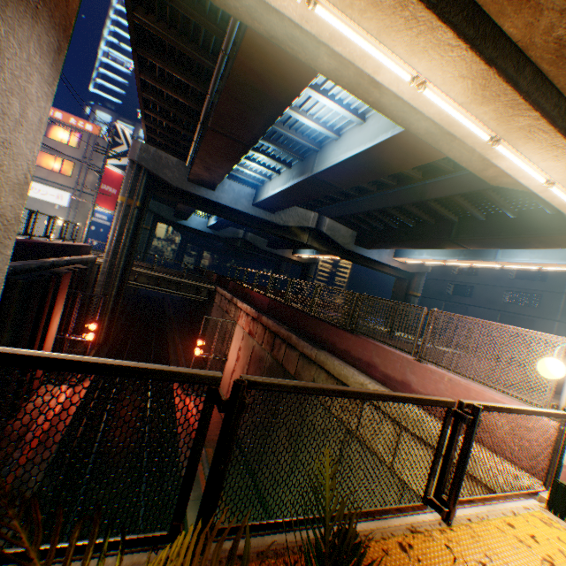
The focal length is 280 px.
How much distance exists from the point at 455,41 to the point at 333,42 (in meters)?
1.95

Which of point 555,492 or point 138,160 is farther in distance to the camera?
point 138,160

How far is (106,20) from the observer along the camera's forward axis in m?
50.8

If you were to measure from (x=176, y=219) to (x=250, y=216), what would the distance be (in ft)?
85.1

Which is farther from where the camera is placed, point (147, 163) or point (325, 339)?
point (147, 163)

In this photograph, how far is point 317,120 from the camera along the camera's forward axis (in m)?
12.5

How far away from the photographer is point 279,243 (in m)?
46.9

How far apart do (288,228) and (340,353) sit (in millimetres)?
20033

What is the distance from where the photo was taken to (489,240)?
17297 millimetres

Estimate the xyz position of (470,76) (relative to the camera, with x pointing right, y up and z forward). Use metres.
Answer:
(3.26, 3.60, 4.93)

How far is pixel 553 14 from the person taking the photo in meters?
4.25

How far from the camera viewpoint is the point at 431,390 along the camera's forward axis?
19.4 ft

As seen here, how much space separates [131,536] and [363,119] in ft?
43.5

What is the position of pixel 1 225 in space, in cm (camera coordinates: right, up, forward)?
(-324, 66, 326)

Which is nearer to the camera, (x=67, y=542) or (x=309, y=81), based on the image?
(x=67, y=542)

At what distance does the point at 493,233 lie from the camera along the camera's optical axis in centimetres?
1684

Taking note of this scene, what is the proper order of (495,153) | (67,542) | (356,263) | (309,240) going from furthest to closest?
(356,263) > (309,240) > (495,153) > (67,542)

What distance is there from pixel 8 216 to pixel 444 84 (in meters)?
7.12

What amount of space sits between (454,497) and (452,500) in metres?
0.04

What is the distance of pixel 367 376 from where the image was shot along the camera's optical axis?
7523 mm

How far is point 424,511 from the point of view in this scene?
3.11m

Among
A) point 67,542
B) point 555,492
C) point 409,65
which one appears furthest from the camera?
point 409,65

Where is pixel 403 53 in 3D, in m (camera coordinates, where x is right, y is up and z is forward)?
(2.06, 3.92, 4.84)
